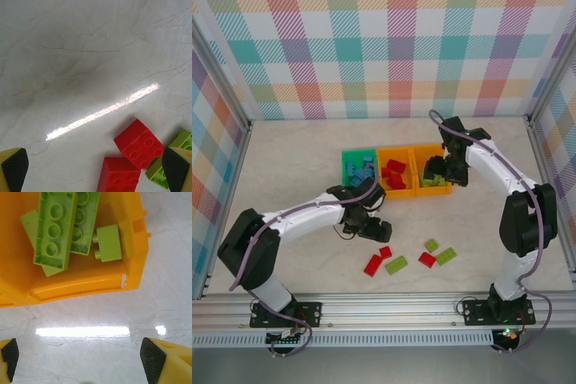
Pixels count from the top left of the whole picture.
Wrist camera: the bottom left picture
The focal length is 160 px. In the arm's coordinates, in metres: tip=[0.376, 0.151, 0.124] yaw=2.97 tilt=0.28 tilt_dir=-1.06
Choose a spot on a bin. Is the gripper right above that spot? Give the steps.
Bin: pixel (70, 290)
Going straight down, the gripper lands at: (94, 293)
Error right in the picture ≈ -0.022 m
Error up in the picture ≈ 0.014 m
Picture right, in the arm's axes = (cos(yaw), sin(yaw)) = (cos(2.97), sin(2.97)) = (-0.985, 0.171)
Picture up, in the arm's axes = (-sin(yaw), cos(yaw)) = (-0.171, -0.985)
Move = error right × picture right + error up × picture up = -0.022 × (-0.985, 0.171) + 0.014 × (-0.171, -0.985) = (0.019, -0.018) m
Target = tip + move = (0.376, 0.151) + (0.019, -0.018) = (0.395, 0.133) m
Length of the move = √(0.019² + (-0.018)²) = 0.026 m
Lined up (within 0.02 m)? 0.026 ≥ 0.02, so no
